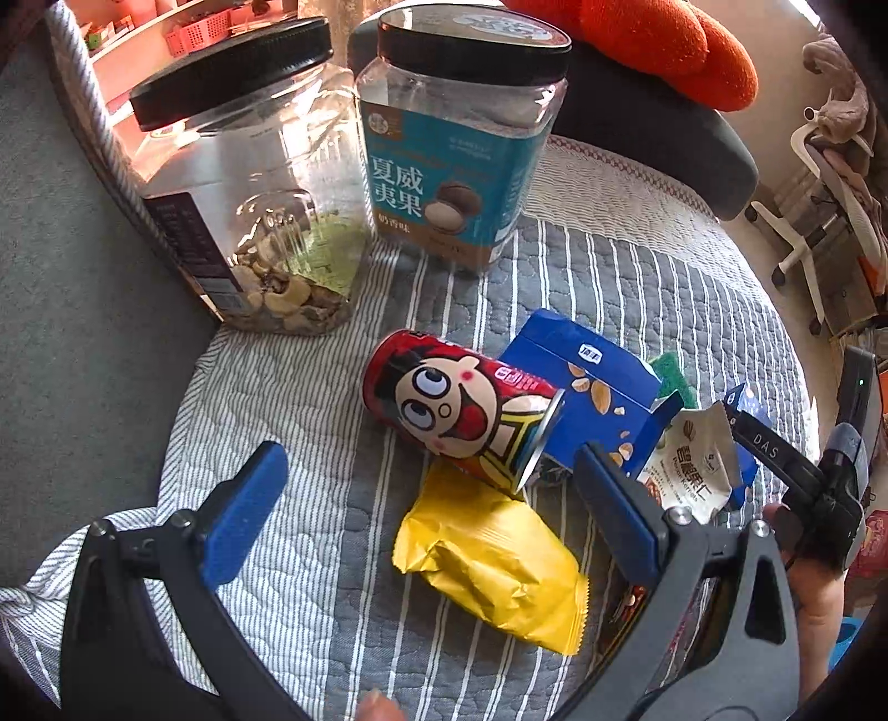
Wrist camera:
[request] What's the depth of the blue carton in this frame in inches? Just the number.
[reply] 6.6
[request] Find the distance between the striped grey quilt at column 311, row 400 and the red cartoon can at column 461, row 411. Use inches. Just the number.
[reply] 3.8
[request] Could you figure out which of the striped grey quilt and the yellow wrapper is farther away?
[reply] striped grey quilt
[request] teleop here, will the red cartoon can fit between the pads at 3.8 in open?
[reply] yes
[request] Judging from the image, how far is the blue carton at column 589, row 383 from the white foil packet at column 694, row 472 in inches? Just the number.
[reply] 3.8
